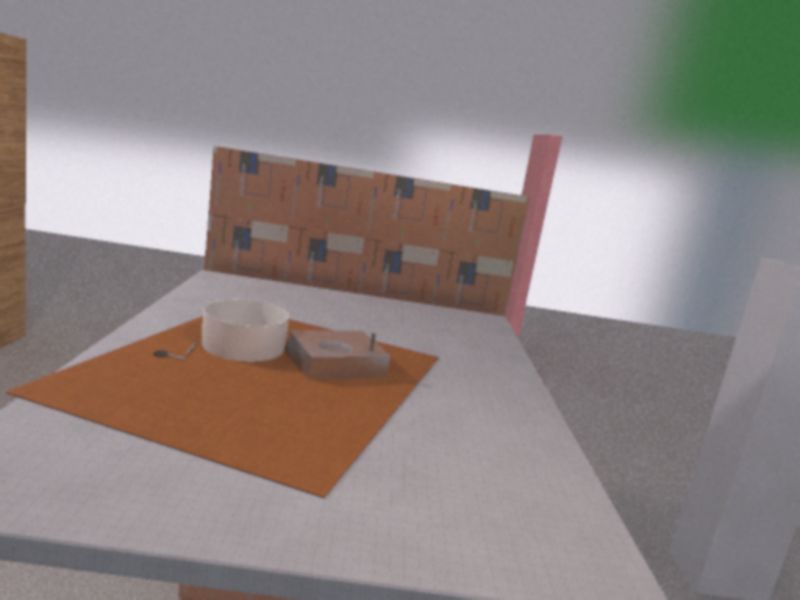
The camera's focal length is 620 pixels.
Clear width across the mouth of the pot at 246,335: 128 mm
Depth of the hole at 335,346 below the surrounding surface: 7 mm
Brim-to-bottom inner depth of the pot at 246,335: 49 mm
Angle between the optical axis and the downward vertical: 75°
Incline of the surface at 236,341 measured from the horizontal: 88°
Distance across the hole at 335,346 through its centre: 52 mm
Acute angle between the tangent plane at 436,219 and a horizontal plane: 90°
